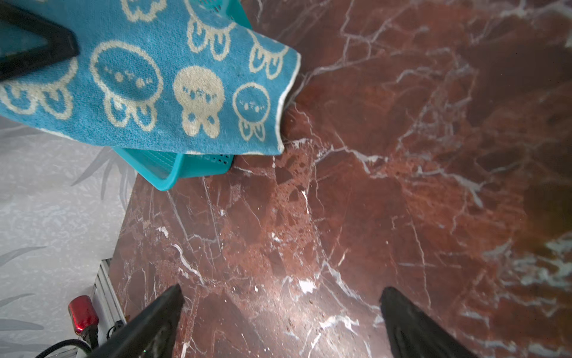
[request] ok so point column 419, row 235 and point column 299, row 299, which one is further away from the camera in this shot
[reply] point column 299, row 299
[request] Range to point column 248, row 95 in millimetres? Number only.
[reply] 237
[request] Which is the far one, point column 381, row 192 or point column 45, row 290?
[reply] point column 45, row 290
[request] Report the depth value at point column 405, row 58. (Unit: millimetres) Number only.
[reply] 207
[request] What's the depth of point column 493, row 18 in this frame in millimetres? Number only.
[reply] 172
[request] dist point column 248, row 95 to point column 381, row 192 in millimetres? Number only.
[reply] 177
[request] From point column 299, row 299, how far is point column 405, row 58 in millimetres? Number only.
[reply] 271
